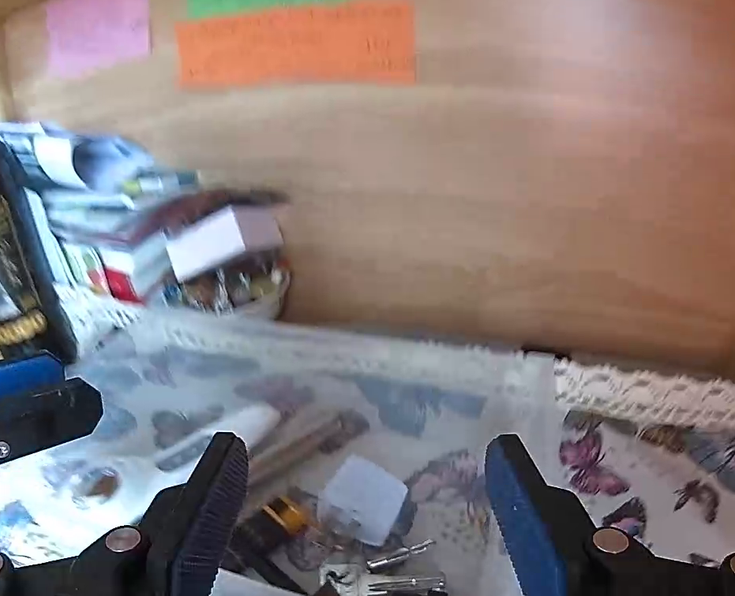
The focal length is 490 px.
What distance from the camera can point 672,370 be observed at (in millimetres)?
361

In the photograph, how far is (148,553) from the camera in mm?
69

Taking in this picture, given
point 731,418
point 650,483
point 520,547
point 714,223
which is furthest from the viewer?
point 714,223

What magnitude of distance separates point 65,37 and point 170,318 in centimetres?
33.7

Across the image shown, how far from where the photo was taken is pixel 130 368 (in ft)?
1.12

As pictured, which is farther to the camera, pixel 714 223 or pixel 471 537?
pixel 714 223

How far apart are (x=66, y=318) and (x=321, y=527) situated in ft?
0.94

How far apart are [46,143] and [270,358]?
0.25 meters

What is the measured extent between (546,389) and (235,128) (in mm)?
326

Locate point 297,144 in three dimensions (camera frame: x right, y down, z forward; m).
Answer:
(-0.057, -0.126, 0.383)

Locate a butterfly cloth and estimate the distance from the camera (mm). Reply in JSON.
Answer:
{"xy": [677, 482], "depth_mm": 241}

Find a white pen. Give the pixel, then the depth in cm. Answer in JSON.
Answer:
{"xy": [257, 420], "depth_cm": 28.5}

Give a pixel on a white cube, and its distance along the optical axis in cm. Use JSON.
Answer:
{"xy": [365, 498], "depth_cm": 25.3}

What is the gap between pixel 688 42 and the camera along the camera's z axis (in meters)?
0.24

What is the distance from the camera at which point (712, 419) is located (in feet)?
0.89

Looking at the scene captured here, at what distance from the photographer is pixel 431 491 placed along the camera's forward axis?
0.842 feet

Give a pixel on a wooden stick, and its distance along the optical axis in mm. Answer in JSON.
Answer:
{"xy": [298, 439], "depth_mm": 291}

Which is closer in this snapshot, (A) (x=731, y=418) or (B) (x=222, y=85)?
(A) (x=731, y=418)

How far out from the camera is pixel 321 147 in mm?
379

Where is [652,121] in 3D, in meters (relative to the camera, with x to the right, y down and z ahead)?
(0.199, -0.127, 0.283)

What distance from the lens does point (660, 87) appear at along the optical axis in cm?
27.0
